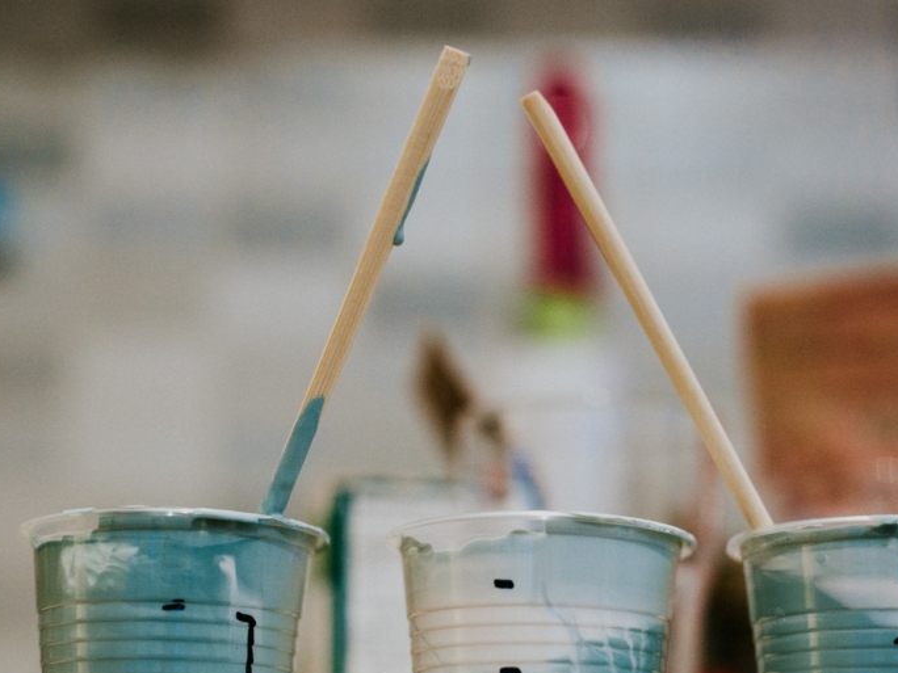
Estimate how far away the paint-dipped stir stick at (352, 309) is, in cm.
79.7
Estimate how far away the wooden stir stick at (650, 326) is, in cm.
81.1
